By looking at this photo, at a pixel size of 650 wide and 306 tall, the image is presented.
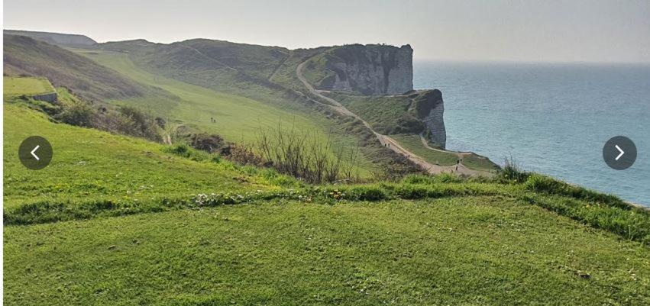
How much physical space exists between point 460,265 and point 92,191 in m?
14.2

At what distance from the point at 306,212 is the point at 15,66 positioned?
2948 inches

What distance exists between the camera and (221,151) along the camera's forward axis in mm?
41719

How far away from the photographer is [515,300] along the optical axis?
10172mm

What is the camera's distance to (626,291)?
34.8 feet

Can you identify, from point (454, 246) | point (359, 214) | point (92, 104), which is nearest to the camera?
point (454, 246)

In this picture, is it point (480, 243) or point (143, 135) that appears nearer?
point (480, 243)

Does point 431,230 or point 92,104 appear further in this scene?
point 92,104

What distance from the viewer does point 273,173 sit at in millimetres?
23609

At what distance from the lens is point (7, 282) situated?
33.9ft

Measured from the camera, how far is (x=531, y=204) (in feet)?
54.4

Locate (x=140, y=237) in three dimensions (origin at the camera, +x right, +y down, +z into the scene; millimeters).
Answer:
(-5350, 2464, 12797)

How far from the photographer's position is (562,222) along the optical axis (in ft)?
49.3

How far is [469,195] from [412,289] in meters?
8.04

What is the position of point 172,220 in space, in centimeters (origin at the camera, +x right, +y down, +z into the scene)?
(-488, 217, 1405)

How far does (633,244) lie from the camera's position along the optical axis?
532 inches

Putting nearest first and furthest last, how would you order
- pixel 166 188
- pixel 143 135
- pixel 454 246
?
pixel 454 246 → pixel 166 188 → pixel 143 135

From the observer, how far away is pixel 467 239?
13328mm

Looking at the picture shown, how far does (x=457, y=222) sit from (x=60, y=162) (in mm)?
18390

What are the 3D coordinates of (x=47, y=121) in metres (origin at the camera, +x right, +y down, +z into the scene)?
(-20.41, -2.30, 32.41)

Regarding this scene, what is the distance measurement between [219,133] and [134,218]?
6413 cm

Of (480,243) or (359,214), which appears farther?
(359,214)

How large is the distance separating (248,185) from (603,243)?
44.7 ft
